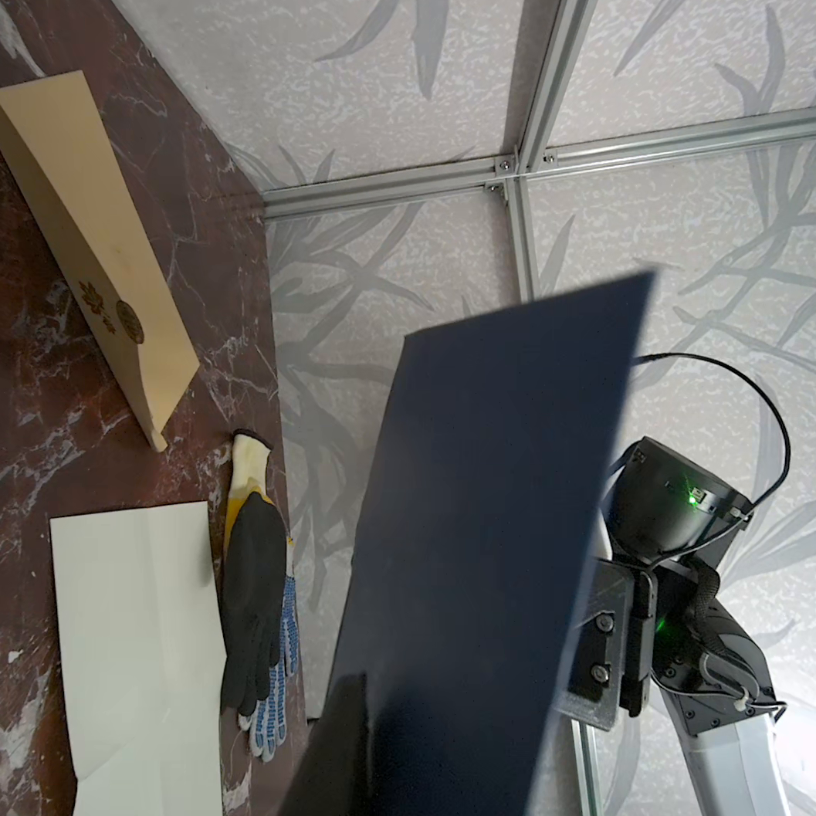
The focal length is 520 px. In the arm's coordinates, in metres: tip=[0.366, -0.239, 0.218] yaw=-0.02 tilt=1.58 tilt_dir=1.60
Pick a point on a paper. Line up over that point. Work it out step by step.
Paper: at (136, 584)
Going straight down, the gripper lands: left of the image
Offset right in the image ≈ 0.128 m
Offset up in the image ≈ 0.208 m
Image right, in the arm's axes = (cos(yaw), sin(yaw)) = (cos(-0.02), sin(-0.02)) = (1.000, -0.020)
Image up, in the arm's axes = (-sin(yaw), cos(yaw)) = (0.020, 1.000)
Move = offset right * image right + offset up * image up = 0.128 * (1.000, -0.020) + 0.208 * (0.020, 1.000) = (0.132, 0.205) m
Goal = tip + move = (0.366, -0.239) + (0.132, 0.205) = (0.498, -0.034) m
Distance to move = sqrt(0.132^2 + 0.205^2) = 0.244 m
Lined up before the move (within 0.02 m)? 0.244 >= 0.02, so no
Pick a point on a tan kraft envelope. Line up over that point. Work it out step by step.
Tan kraft envelope: at (42, 116)
Going straight down, the gripper lands: left of the image
Offset right in the image ≈ -0.142 m, after correcting for the viewing angle (in raw pixels, the point is right of the landing spot)
Offset up in the image ≈ 0.283 m
Image right, in the arm's axes = (cos(yaw), sin(yaw)) = (cos(-0.02), sin(-0.02)) = (1.000, -0.020)
Image up, in the arm's axes = (-sin(yaw), cos(yaw)) = (0.020, 1.000)
Move = offset right * image right + offset up * image up = -0.142 * (1.000, -0.020) + 0.283 * (0.020, 1.000) = (-0.136, 0.286) m
Goal = tip + move = (0.366, -0.239) + (-0.136, 0.286) = (0.230, 0.047) m
Distance to move = sqrt((-0.136)^2 + 0.286^2) = 0.317 m
Lined up before the move (within 0.02 m)? 0.317 >= 0.02, so no
